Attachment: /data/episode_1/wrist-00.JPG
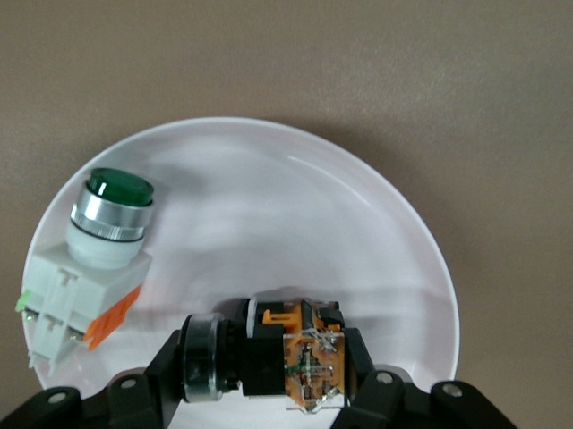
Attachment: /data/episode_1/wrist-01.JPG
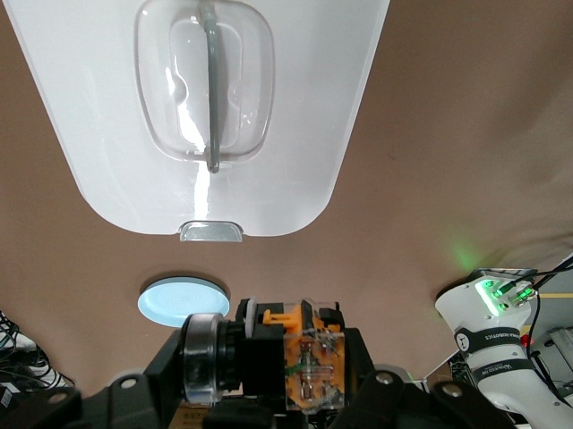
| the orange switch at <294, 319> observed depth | 138 millimeters |
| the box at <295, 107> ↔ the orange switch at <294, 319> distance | 185 millimeters |
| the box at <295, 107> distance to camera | 272 millimeters |
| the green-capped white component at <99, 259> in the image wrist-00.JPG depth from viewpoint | 127 millimeters |
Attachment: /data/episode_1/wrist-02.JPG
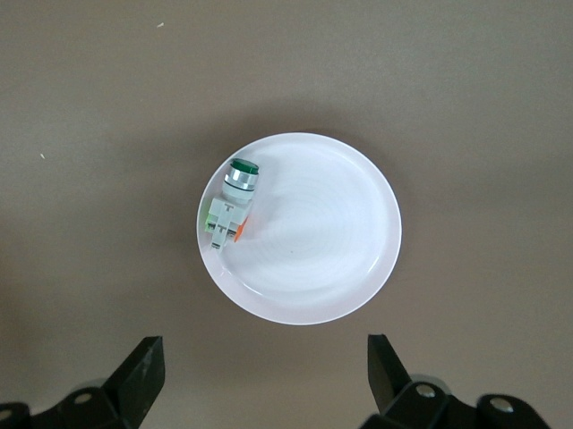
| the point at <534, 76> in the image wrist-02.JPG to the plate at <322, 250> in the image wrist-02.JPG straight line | 228 millimeters |
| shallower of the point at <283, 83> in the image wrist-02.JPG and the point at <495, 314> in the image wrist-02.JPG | the point at <283, 83> in the image wrist-02.JPG |
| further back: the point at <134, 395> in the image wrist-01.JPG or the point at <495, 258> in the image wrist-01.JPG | the point at <495, 258> in the image wrist-01.JPG |
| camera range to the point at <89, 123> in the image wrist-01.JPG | 262 millimeters |
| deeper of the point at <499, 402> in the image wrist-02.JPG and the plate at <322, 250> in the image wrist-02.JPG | the plate at <322, 250> in the image wrist-02.JPG |
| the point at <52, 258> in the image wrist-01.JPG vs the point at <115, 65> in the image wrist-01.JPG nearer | the point at <115, 65> in the image wrist-01.JPG |
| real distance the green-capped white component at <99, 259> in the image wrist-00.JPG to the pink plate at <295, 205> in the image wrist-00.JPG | 77 millimeters |
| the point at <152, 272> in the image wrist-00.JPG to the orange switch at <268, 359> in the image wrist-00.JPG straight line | 68 millimeters |
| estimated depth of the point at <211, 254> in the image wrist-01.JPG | 628 millimeters |
